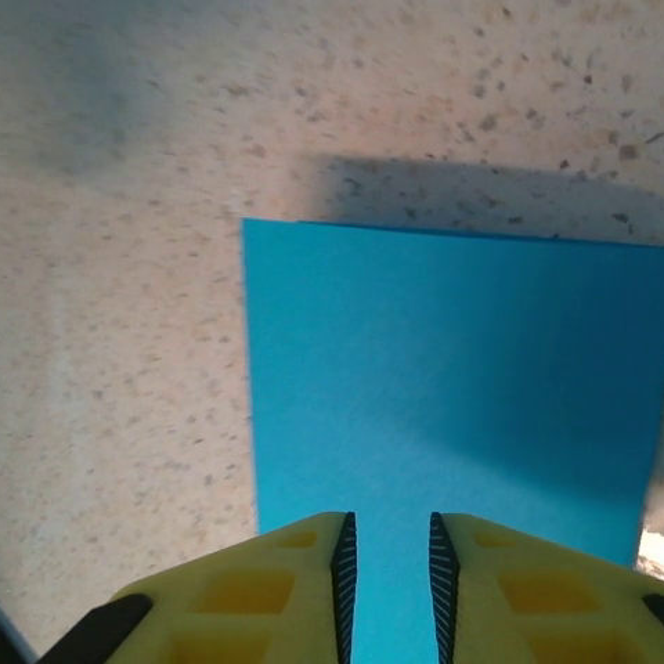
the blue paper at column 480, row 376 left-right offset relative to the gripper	Right 1.8 cm
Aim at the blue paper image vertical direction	Up
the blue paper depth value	11.1 cm
